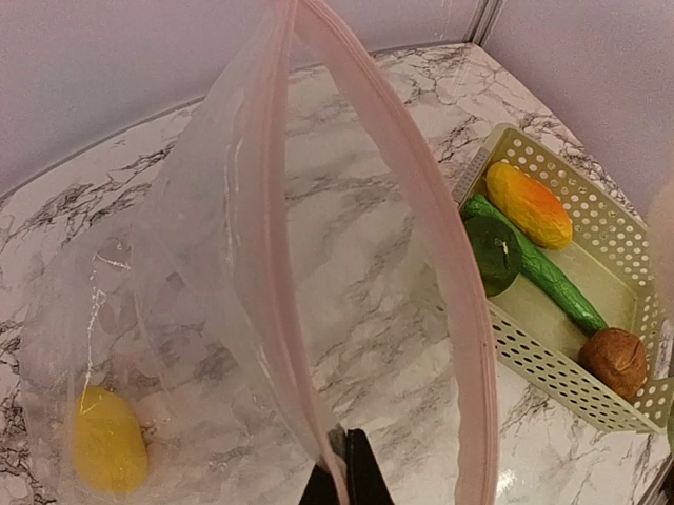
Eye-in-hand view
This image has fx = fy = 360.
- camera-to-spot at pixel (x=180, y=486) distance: 0.22 meters.
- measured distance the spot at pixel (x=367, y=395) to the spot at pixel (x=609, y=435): 0.28 meters.
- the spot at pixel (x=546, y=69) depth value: 0.49 meters.
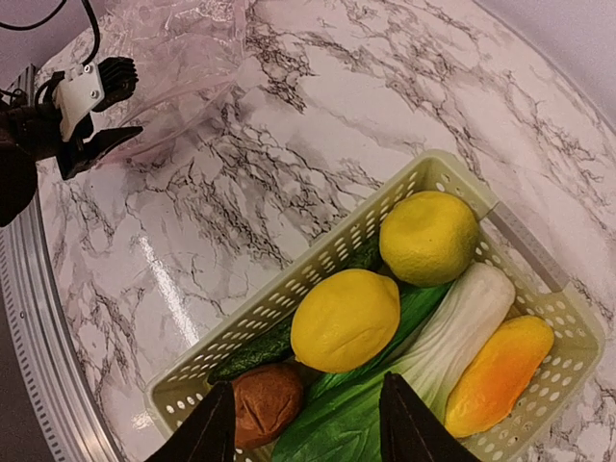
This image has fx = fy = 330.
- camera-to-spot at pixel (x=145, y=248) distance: 0.34 meters.
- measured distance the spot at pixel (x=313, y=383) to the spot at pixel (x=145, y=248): 0.23 meters.
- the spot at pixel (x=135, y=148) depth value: 0.38 meters.
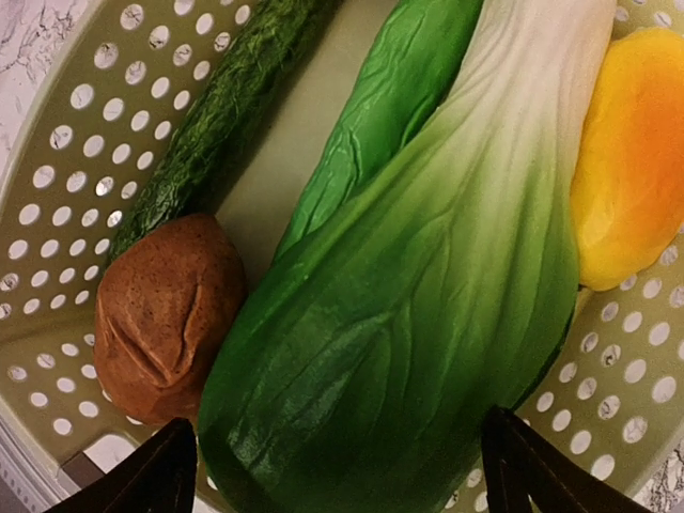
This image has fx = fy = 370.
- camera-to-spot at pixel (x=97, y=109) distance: 0.10 meters.
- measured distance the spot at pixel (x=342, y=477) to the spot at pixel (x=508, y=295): 0.06 meters.
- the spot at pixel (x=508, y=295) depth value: 0.09 meters.
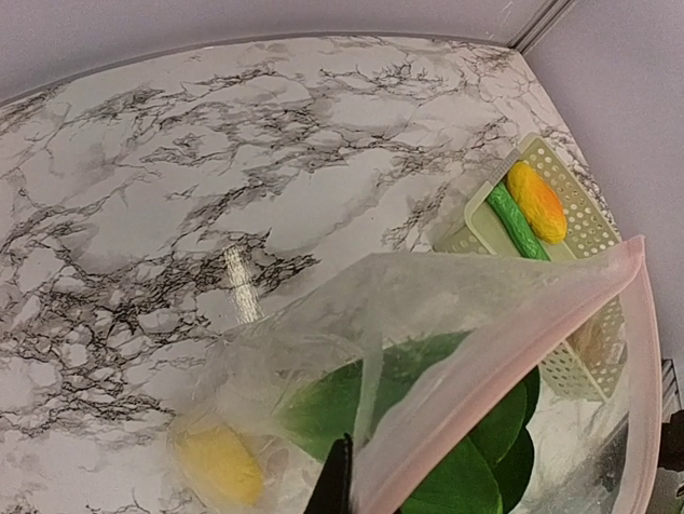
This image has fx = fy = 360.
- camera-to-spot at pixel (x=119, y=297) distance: 0.30 meters.
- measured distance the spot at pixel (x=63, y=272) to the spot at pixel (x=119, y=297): 0.07 meters.
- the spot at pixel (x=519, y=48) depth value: 0.62 meters.
